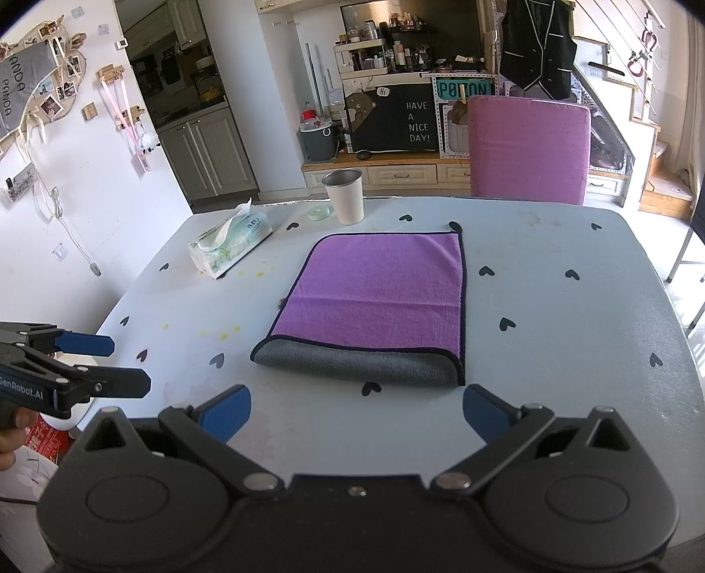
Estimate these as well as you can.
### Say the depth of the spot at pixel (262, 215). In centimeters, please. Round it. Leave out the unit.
69

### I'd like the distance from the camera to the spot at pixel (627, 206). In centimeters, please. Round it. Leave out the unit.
175

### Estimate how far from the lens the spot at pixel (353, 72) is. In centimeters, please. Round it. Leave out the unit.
176

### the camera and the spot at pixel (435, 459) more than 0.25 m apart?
Yep

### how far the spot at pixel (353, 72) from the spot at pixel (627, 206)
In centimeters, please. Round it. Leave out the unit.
219

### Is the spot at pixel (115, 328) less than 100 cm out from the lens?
Yep

